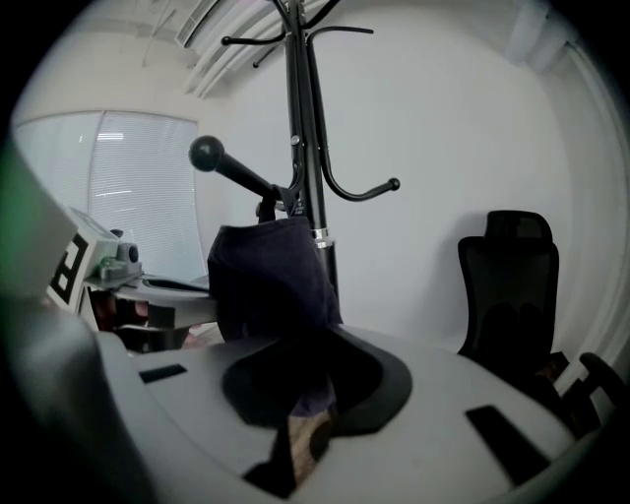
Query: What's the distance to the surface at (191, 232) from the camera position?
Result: About 125.4 centimeters
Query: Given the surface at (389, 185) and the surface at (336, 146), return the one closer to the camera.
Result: The surface at (389, 185)
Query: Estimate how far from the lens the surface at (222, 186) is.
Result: About 132.7 centimeters
